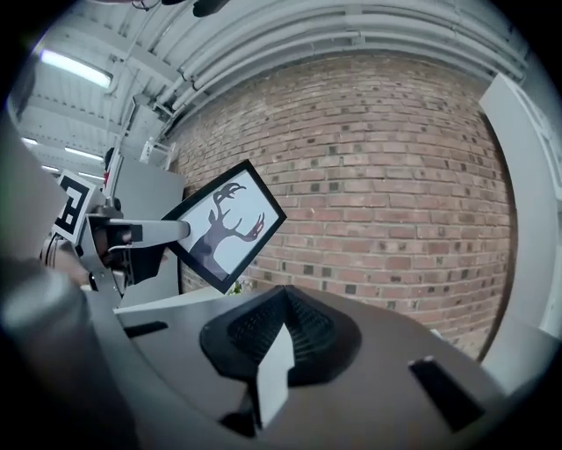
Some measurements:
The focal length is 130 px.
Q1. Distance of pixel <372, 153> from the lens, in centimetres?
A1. 46.0 centimetres

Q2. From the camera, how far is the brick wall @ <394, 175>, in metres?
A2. 0.423 metres

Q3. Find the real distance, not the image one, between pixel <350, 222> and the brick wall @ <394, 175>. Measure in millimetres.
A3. 268 millimetres

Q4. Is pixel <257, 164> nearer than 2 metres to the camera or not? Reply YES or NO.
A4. YES

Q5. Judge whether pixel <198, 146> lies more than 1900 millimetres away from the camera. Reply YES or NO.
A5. NO

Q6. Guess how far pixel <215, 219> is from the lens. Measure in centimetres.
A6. 17.7 centimetres

